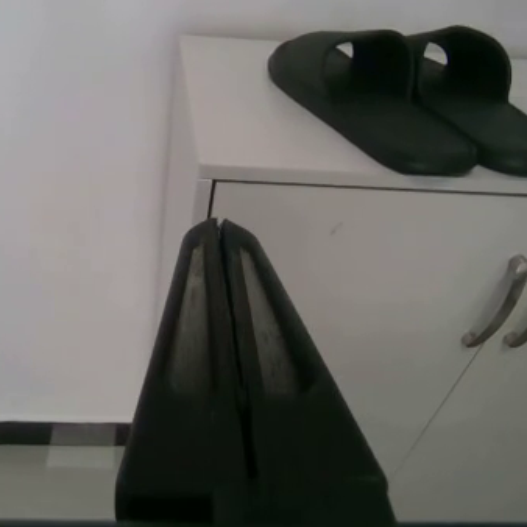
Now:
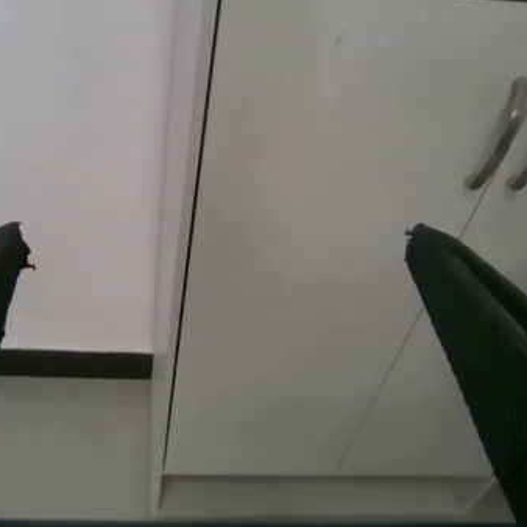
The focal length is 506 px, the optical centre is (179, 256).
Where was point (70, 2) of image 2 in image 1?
[62, 114]
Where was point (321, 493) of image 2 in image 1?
out of view
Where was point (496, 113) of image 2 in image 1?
[492, 284]
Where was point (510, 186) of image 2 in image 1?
[508, 343]
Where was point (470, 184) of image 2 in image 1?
[468, 343]
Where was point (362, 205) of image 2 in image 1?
[356, 362]
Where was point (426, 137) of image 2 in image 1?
[421, 308]
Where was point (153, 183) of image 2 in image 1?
[148, 276]
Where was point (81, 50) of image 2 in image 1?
[74, 158]
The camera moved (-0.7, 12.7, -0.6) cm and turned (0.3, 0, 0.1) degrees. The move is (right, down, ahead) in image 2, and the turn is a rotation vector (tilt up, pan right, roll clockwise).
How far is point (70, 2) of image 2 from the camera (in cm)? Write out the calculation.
Same point in image 1: (62, 114)
Lens distortion: small
With the camera's turn undone = (62, 114) rotated by (-0.3, 0, -0.1) degrees = (62, 117)
Parallax in y = 117 - 2 = 115 px
Pixels from centre = 117 - 256 = -139 px
Depth = (focal length * move down - pixels from centre * move ahead) / parallax = (506 * 12.7 - (-139) * (-0.6)) / 115 = (6426.2 - 83.4) / 115 = 6342.8 / 115 = 55.2 cm
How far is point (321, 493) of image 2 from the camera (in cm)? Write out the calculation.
Same point in image 1: out of view, so can't triangulate
Depth by eye: about 79.0 cm
